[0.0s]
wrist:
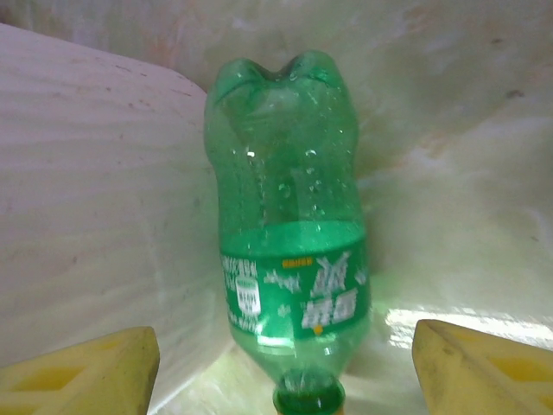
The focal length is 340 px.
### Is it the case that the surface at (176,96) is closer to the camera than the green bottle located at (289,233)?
No.

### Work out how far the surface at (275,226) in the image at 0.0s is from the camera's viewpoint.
I'd say 0.118 m.

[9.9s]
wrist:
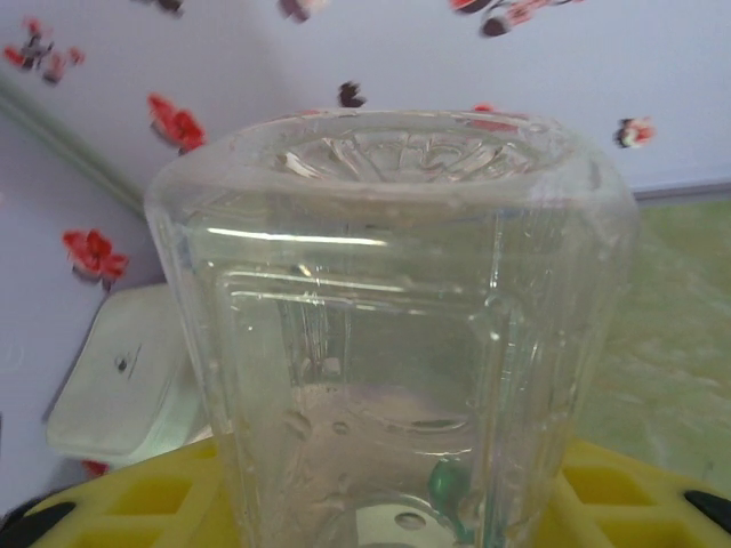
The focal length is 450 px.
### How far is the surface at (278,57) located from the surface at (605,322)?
About 0.465 m, straight-line.

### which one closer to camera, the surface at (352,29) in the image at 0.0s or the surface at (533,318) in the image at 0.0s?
The surface at (533,318) in the image at 0.0s is in front.

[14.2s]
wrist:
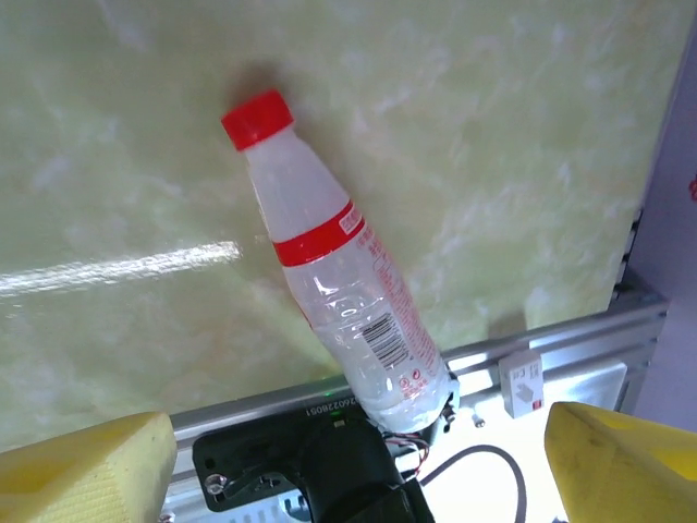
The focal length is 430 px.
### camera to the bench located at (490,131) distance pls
It's about 0.253 m away.

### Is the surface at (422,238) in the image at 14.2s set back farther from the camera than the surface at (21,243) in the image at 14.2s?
Yes.

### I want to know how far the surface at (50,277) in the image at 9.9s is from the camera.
I'd estimate 0.674 m.

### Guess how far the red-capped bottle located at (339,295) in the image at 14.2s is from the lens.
Around 0.212 m.

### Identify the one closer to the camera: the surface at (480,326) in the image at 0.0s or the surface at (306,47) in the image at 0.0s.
the surface at (480,326) in the image at 0.0s

